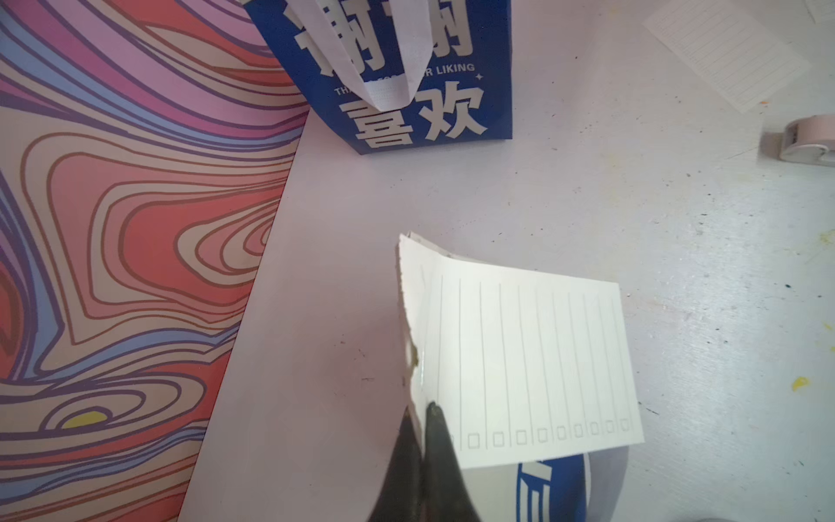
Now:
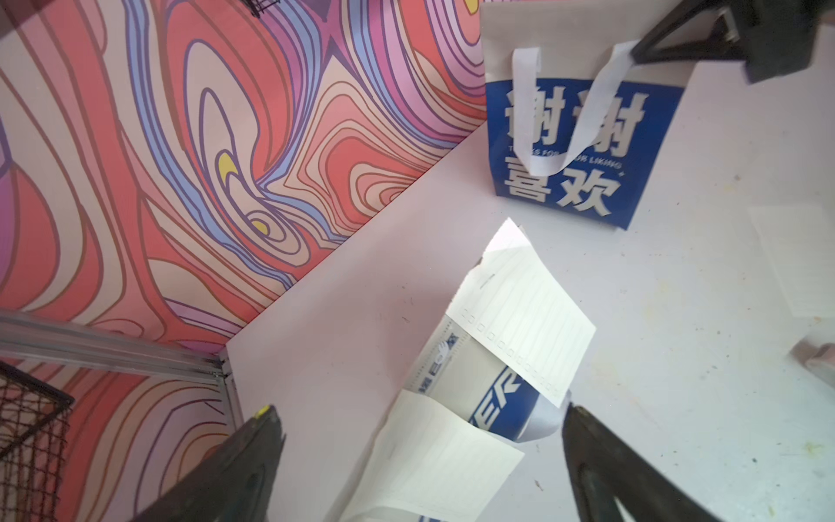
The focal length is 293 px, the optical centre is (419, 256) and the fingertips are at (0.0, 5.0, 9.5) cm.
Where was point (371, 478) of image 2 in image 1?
out of view
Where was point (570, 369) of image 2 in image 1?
[622, 370]
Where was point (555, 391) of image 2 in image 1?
[622, 425]
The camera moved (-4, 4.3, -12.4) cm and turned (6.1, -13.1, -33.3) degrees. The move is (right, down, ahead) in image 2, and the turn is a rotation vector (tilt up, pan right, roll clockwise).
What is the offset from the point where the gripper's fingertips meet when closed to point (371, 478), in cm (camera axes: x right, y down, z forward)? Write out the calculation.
Match in image 1: out of view, so can't triangulate
Depth ≈ 18.1 cm
Right of the camera ≈ -3.0 cm
Down from the camera ≈ 12.9 cm
From the fingertips = (right, down, depth) - fingertips = (-3.0, 12.9, 18.1) - (0.0, 5.0, 9.5) = (-3.0, 7.9, 8.6) cm
Between the fingers? no
